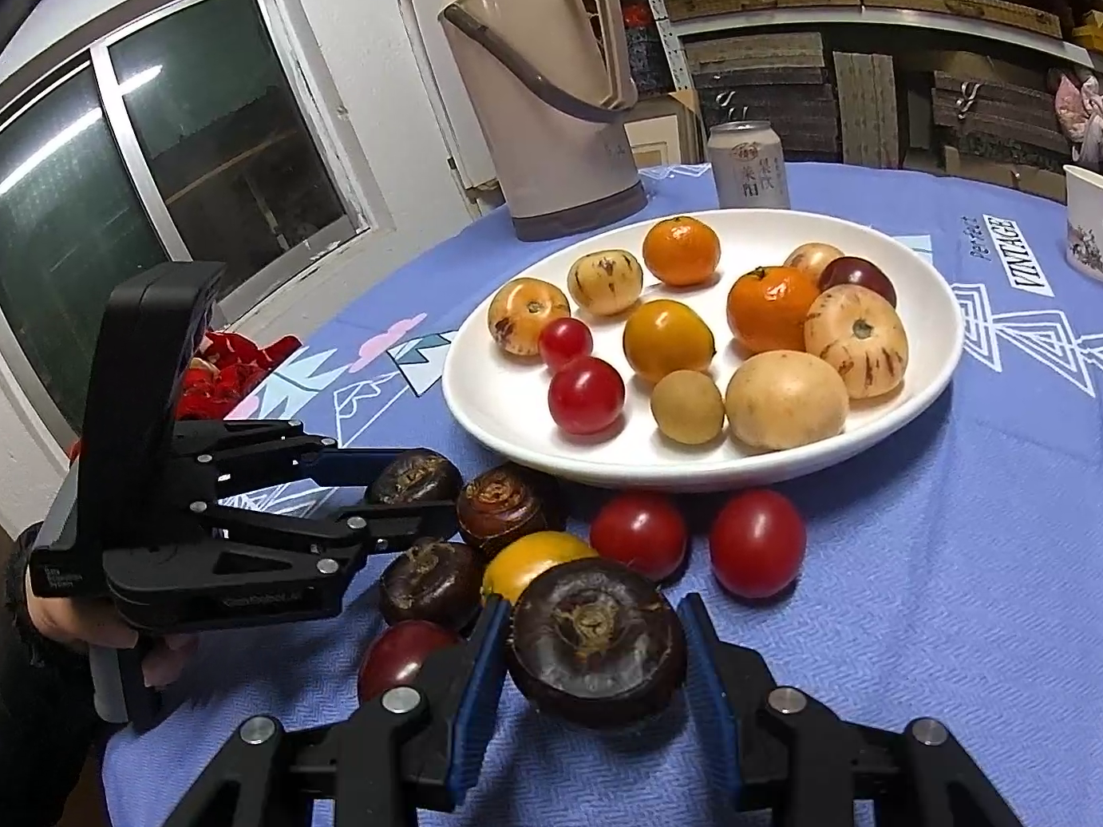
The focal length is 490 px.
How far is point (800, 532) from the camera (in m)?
0.133
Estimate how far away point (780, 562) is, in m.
0.129
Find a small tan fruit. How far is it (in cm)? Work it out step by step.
Location: (685, 398)
Edge pixels: (687, 370), (687, 444)
Size in the image = 444 - 370 = 74 px
Real size: about 2.7 cm
Distance from the camera = focal length * real size / size in the image = 490 * 2.7 / 74 = 17.9 cm
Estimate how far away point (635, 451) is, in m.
0.192
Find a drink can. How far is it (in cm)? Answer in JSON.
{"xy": [748, 160], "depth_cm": 32.1}
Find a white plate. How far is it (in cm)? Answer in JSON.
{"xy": [495, 394], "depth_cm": 23.9}
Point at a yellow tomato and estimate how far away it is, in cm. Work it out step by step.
Location: (663, 337)
Edge pixels: (623, 350), (708, 326)
Size in the image = sqrt((708 - 623)^2 + (350 - 326)^2) = 88 px
Real size: about 3.7 cm
Distance from the camera = focal length * real size / size in the image = 490 * 3.7 / 88 = 20.6 cm
